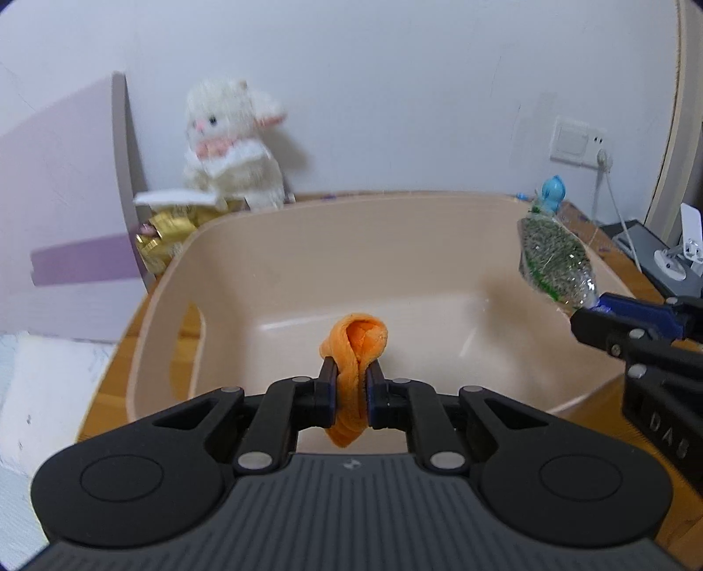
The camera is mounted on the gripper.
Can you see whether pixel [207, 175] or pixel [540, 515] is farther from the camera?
Pixel [207, 175].
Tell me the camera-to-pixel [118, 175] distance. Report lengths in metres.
0.43 metres.
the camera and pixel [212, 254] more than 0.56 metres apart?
Nope.
